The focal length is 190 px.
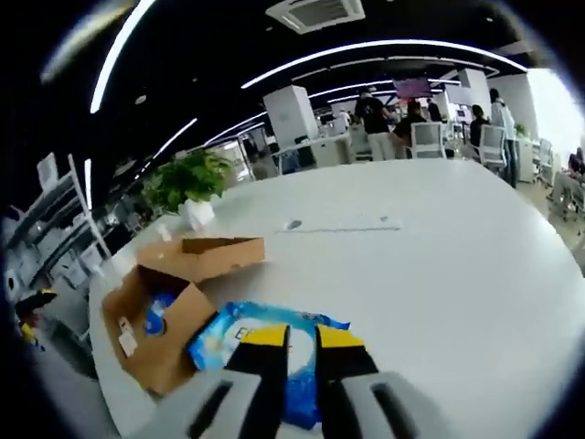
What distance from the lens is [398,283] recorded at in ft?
0.789

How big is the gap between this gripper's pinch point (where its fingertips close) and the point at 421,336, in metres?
0.140

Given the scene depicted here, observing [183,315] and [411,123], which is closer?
[183,315]

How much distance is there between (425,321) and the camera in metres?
0.176

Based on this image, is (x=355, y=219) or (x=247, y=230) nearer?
(x=355, y=219)

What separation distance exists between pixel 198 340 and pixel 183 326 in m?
0.026

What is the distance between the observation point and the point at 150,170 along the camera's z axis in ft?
15.888

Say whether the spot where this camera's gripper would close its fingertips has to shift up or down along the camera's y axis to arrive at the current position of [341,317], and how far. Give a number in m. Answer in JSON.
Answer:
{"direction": "down", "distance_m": 0.048}

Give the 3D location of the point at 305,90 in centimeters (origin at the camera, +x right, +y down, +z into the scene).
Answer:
(16.0, -495.1, 518.6)

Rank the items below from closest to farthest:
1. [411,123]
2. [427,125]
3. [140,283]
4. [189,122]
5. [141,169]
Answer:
[140,283] → [427,125] → [411,123] → [189,122] → [141,169]

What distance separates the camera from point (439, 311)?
0.177 metres

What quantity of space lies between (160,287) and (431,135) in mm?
2774

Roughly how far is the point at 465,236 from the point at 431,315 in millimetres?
191

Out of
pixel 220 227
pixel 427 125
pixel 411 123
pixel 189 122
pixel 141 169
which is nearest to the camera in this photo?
pixel 220 227

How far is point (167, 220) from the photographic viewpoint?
1.163 metres

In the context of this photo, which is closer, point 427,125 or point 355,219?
point 355,219

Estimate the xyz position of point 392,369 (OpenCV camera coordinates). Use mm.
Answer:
(93, 136, 144)

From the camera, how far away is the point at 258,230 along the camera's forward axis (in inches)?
20.43

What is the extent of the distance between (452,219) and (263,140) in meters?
6.438

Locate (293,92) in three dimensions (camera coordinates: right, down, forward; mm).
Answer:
(-210, -4174, 4501)

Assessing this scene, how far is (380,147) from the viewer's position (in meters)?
2.323

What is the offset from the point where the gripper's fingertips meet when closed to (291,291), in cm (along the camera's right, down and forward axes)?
(-2.7, 3.1, 16.3)

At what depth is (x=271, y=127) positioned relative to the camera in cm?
554.3

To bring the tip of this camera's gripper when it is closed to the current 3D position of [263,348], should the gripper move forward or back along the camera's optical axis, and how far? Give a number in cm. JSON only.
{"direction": "back", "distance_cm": 5.0}

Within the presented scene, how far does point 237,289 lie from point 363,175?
61.8 cm

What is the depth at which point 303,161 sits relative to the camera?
4562 mm

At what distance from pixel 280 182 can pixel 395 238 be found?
75.0cm
